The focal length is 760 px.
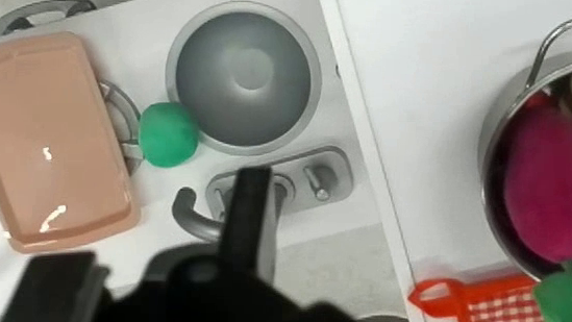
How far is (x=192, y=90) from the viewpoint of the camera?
82.0 centimetres

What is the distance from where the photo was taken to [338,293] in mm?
1292

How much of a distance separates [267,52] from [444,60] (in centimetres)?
43.9

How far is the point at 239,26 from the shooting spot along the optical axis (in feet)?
2.632

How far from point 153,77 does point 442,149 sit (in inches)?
18.39

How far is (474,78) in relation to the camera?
401 mm

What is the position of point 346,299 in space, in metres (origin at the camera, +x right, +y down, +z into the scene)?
(0.103, 0.231, 1.294)

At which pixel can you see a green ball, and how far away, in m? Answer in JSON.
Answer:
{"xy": [169, 134], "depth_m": 0.781}

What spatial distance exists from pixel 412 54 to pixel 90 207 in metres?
0.525

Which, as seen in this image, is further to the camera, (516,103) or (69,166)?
(69,166)

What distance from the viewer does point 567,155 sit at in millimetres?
339

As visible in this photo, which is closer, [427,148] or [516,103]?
[516,103]

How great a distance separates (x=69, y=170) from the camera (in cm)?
82.7

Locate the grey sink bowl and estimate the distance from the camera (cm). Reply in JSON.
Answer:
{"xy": [245, 77], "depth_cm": 84.1}

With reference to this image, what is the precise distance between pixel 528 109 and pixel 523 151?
3.1 centimetres

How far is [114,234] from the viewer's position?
2.760ft

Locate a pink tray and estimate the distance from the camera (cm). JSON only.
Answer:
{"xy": [46, 146], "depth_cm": 82.2}

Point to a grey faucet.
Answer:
(283, 189)

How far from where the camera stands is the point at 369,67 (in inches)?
15.96

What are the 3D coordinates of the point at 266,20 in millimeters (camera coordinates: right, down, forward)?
(-20, -146, 789)

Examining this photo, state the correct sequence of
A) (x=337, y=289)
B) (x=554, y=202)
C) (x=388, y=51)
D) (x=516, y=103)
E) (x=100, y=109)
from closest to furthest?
(x=554, y=202) → (x=516, y=103) → (x=388, y=51) → (x=100, y=109) → (x=337, y=289)

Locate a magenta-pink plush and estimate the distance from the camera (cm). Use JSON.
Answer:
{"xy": [562, 187], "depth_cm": 33.1}

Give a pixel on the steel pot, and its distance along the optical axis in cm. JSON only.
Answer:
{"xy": [491, 176], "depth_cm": 37.1}
